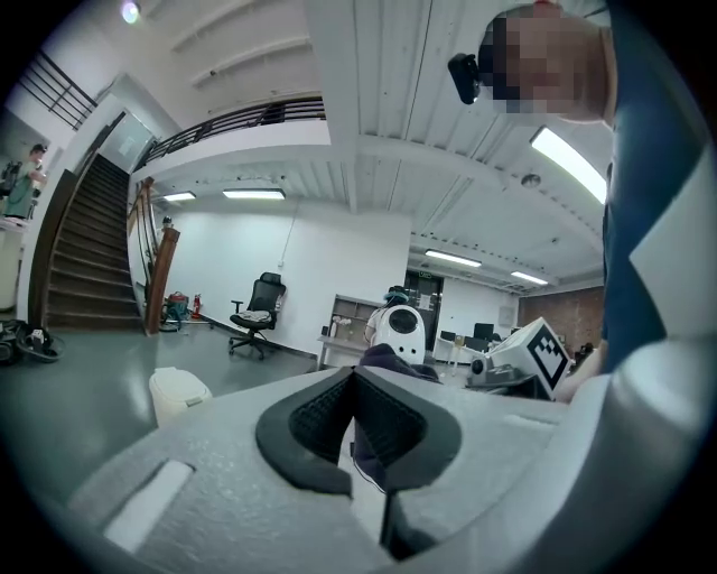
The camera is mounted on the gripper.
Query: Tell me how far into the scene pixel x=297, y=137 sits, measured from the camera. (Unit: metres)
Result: It's roughly 1.379m from the lens.
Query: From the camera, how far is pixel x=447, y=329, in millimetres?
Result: That's 4094mm.
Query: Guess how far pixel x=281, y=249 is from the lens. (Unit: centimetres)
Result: Maybe 267.8cm.
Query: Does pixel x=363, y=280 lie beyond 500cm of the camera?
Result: nope
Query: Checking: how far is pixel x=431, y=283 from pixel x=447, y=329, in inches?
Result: 52.6in
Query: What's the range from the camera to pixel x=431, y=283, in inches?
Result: Looks like 177.5in.
